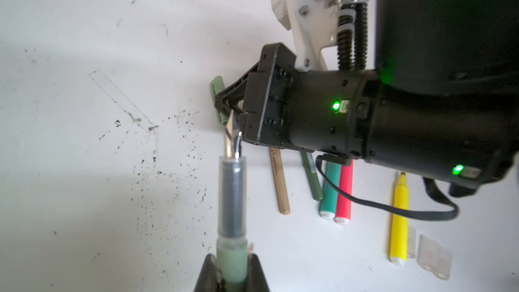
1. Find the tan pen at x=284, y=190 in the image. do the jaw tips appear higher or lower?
lower
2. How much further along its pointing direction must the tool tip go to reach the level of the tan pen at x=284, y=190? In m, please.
~0.119 m
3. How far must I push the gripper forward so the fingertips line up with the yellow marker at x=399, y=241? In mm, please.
~108 mm
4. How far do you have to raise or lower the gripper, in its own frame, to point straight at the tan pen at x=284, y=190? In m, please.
down: 0.049 m
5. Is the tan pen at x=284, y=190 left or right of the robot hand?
right
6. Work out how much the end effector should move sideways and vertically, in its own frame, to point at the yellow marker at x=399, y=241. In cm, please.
right: 20.1 cm; down: 11.2 cm
